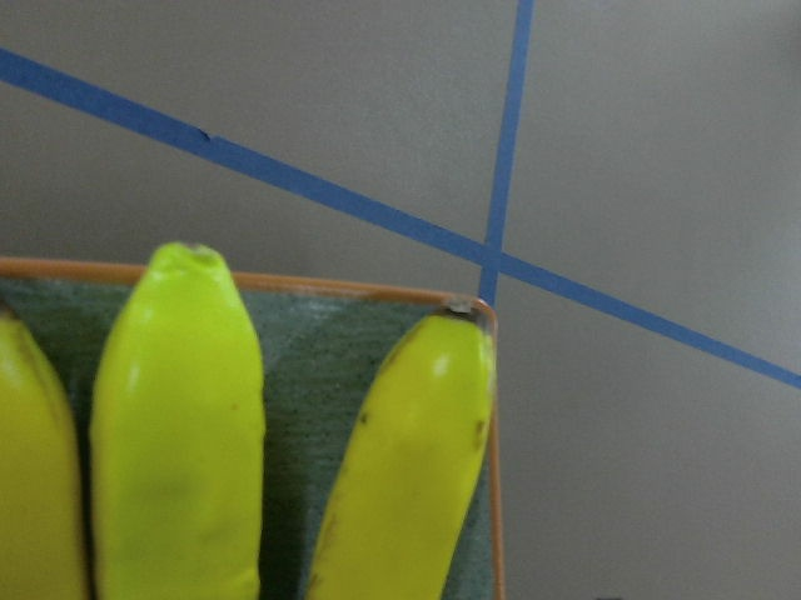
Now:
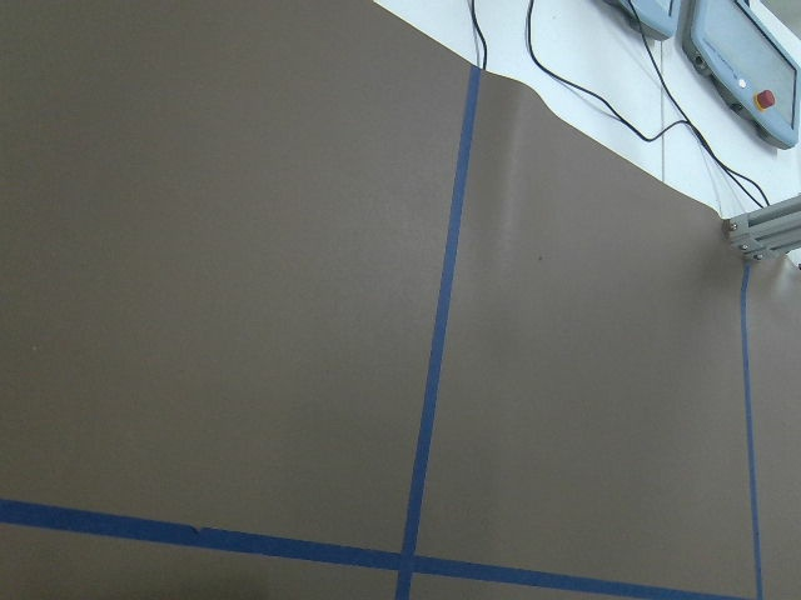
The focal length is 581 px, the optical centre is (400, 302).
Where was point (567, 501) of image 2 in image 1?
[674, 239]
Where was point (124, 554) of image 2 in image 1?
[95, 139]
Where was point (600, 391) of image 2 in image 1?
[708, 124]
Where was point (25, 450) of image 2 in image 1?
out of view
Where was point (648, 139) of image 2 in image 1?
out of view
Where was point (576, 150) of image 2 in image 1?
out of view
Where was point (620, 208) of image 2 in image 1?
out of view
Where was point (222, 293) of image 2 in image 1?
out of view
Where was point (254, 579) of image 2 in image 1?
[291, 225]
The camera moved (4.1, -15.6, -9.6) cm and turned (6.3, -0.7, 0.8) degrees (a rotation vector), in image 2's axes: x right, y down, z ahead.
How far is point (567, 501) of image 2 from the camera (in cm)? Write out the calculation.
Same point in image 1: (674, 239)
Lens distortion: small
Corrected for the turn = (674, 239) rotated by (-6.3, 0.7, -0.8) degrees = (681, 299)
Disparity in y = 299 - 501 = -202 px
Pixels from centre = 299 - 302 = -3 px
Depth = (focal length × move down - pixels from centre × move ahead) / disparity = (581 × (-15.6) - (-3) × (-9.6)) / (-202) = (-9063.6 - 28.8) / (-202) = -9092.4 / (-202) = 45.0 cm
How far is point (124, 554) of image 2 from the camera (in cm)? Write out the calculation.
Same point in image 1: (95, 139)
Lens distortion: small
Corrected for the turn = (95, 139) rotated by (-6.3, 0.7, -0.8) degrees = (109, 211)
Disparity in y = 211 - 554 = -343 px
Pixels from centre = 211 - 302 = -91 px
Depth = (focal length × move down - pixels from centre × move ahead) / disparity = (581 × (-15.6) - (-91) × (-9.6)) / (-343) = (-9063.6 - 873.6) / (-343) = -9937.2 / (-343) = 29.0 cm
